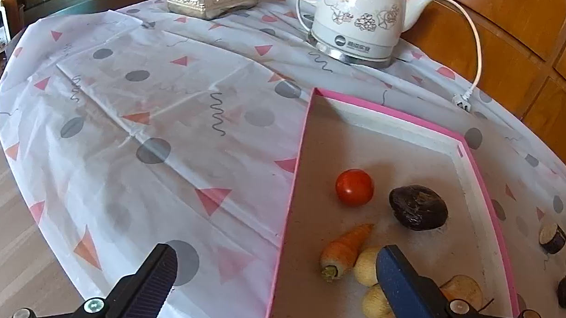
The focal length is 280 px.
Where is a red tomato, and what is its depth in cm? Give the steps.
Position in the image: (354, 187)
Endpoints: (354, 168), (354, 207)
Size in the image = 207 - 168 = 39 px
Physical size ≈ 2.8 cm
Distance = focal length · physical size / size in the image = 280 · 2.8 / 39 = 20.1 cm
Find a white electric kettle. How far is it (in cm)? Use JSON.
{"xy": [359, 13], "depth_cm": 35.9}
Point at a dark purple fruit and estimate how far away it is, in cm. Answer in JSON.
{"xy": [418, 208], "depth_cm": 18.9}
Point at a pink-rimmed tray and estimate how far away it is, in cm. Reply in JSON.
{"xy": [319, 154], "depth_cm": 24.8}
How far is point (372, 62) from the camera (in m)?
0.418
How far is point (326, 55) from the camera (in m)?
0.398
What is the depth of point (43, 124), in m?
0.224
